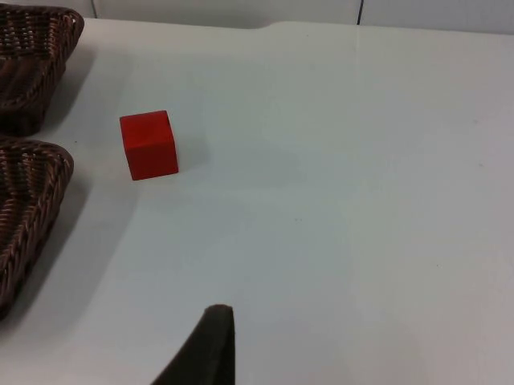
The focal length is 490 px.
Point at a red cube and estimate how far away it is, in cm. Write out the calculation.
Location: (148, 143)
Opposite edges: (144, 114), (154, 176)
Span in the image = √((154 - 144)² + (176 - 114)²) = 63 px
Actual span ≈ 6.6 cm
Distance = focal length × actual span / span in the image = 490 × 6.6 / 63 = 51.3 cm
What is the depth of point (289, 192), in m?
0.509
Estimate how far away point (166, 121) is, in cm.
50.7
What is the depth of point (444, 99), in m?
0.612
